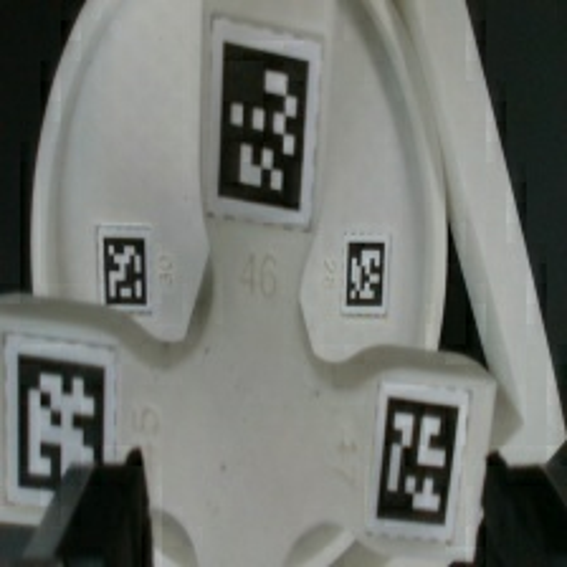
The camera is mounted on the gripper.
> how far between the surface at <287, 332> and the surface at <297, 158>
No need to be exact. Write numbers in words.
one inch
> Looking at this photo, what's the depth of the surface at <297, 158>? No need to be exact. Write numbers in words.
four inches
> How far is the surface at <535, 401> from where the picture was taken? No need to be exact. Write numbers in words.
eight inches
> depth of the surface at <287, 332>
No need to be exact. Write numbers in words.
four inches
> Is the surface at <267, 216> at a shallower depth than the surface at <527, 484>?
no
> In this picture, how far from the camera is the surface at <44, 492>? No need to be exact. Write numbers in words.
four inches
